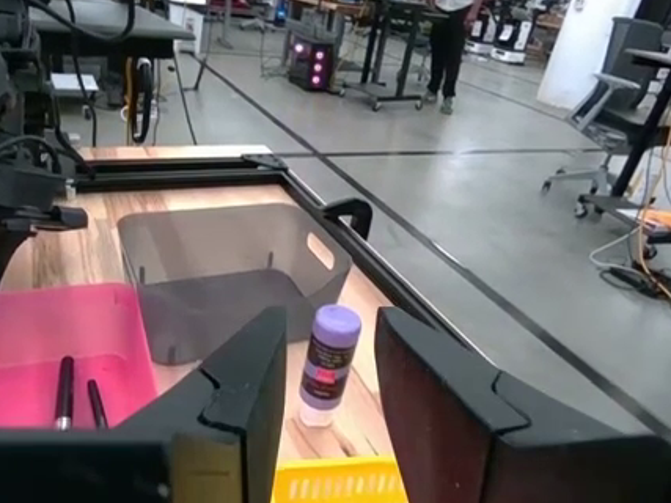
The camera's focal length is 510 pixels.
> left or right: gripper position relative to the purple bottle in the image?
[A] right [B] left
B
> What lateral direction in this image must the yellow tray near (349,488) travel to become aligned with the gripper?
[A] right [B] left
B
> Quick one: in the image, is the yellow tray near (349,488) down or up from the purple bottle?
[A] down [B] up
A
